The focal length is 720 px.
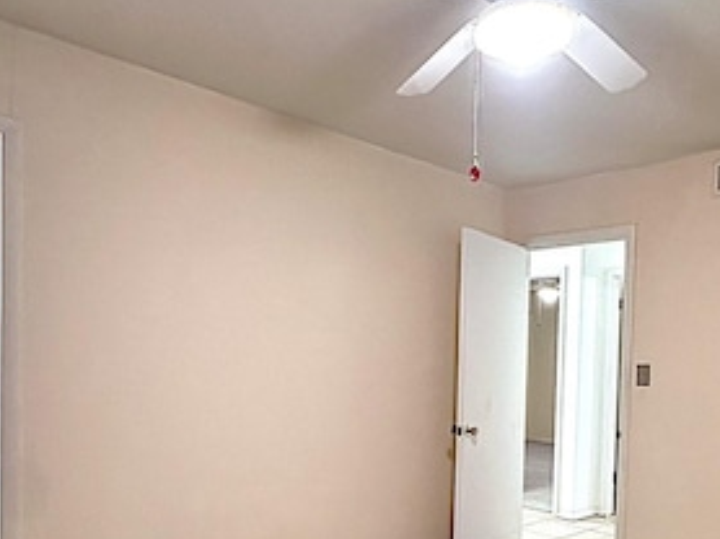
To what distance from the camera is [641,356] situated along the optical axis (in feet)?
13.0

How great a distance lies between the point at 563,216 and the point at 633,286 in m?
0.69

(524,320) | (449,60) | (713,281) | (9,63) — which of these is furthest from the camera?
(524,320)

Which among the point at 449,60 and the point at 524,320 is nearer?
the point at 449,60

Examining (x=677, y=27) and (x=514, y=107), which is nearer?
(x=677, y=27)

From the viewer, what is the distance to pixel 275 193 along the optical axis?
364 centimetres

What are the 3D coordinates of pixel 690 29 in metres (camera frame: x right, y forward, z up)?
(1.13, 2.49, 0.79)

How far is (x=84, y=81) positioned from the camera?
307cm

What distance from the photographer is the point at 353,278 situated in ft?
13.0

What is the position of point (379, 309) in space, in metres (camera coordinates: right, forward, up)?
(0.13, 4.07, -0.25)

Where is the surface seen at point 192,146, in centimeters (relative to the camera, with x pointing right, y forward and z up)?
(-70, 335, 50)

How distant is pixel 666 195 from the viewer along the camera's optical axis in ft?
13.0

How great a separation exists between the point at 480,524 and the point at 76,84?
10.00 ft

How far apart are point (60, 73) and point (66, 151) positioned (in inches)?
11.2

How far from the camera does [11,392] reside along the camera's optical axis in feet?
9.12

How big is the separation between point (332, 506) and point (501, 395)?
131cm

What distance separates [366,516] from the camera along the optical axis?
3889 millimetres

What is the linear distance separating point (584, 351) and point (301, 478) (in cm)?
326

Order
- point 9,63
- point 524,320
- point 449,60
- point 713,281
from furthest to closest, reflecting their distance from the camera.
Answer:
point 524,320, point 713,281, point 9,63, point 449,60

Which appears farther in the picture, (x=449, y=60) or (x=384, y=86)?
(x=384, y=86)

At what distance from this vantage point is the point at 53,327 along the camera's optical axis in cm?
290

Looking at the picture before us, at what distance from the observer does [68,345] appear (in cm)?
293

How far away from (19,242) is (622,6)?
226cm
